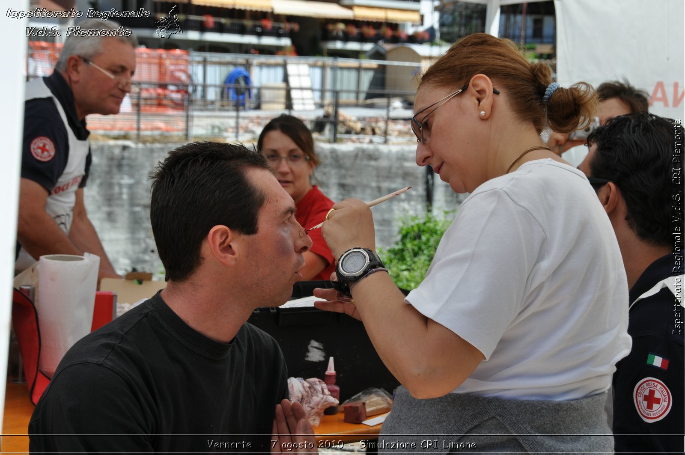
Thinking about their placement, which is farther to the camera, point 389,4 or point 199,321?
point 389,4

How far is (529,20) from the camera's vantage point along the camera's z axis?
21875 millimetres

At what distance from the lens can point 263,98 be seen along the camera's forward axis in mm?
13578

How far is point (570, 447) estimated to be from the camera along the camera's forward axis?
4.49 ft

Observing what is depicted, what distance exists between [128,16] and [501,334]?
2396mm

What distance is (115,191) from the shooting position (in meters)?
9.01

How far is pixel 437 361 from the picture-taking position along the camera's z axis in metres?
1.20

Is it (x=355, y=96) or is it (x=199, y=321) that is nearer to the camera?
(x=199, y=321)

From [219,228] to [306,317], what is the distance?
0.73 m

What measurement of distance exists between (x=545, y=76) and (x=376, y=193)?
9038 mm

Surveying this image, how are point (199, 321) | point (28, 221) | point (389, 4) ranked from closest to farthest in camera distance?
point (199, 321), point (28, 221), point (389, 4)

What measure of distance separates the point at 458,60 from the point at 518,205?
0.46m

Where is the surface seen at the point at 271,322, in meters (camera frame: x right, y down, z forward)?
(-0.26, 0.35, 2.18)

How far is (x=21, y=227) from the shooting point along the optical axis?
2.92 meters

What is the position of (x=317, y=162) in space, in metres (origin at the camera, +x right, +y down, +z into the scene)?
(-0.16, -0.41, 3.70)

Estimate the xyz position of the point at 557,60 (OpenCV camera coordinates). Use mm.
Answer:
(1620, -1263, 4438)

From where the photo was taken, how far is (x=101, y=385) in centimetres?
133

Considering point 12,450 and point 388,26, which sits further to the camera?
point 388,26

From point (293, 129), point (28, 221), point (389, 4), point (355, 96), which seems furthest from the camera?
point (389, 4)

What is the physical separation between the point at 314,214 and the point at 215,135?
803cm

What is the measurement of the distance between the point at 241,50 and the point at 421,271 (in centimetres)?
1607

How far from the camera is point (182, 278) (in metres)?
1.61

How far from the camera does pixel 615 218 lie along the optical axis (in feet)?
7.13
